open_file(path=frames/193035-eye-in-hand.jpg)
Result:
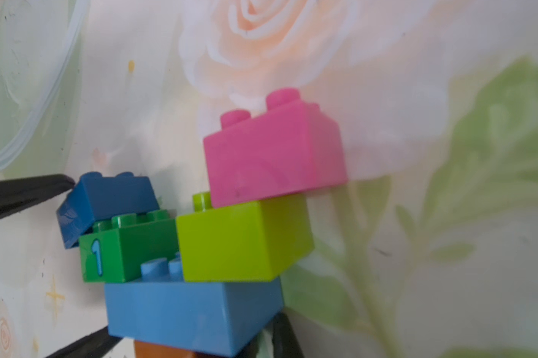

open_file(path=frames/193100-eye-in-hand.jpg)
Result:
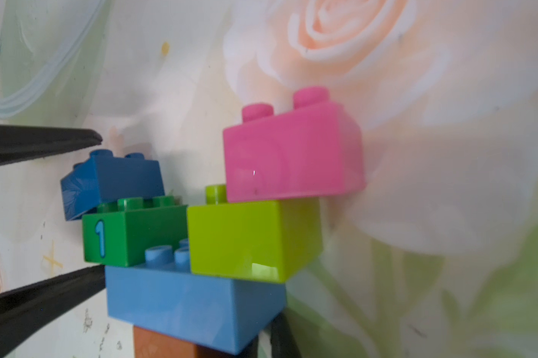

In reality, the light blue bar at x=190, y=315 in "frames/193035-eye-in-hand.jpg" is 2.0 cm wide.
